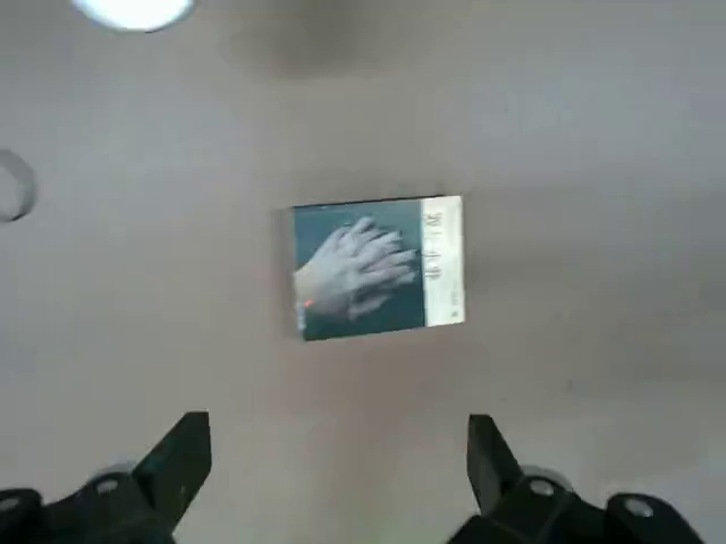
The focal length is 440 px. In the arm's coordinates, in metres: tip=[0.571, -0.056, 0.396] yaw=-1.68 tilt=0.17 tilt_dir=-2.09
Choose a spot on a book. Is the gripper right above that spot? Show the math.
Book: at (379, 265)
Spot straight below the gripper: (312, 260)
Error right in the picture: about 0.081 m
Error up in the picture: about -0.010 m
Picture right, in the arm's axes = (cos(yaw), sin(yaw)) = (cos(-1.68), sin(-1.68)) = (-0.109, -0.994)
Picture up, in the arm's axes = (-sin(yaw), cos(yaw)) = (0.994, -0.109)
Move = error right * picture right + error up * picture up = 0.081 * (-0.109, -0.994) + (-0.010) * (0.994, -0.109) = (-0.019, -0.079) m
New position = tip + move = (0.571, -0.056) + (-0.019, -0.079) = (0.552, -0.135) m
Length of the move = sqrt((-0.019)^2 + (-0.079)^2) = 0.081 m
Lined up (within 0.02 m)? 0.081 >= 0.02, so no
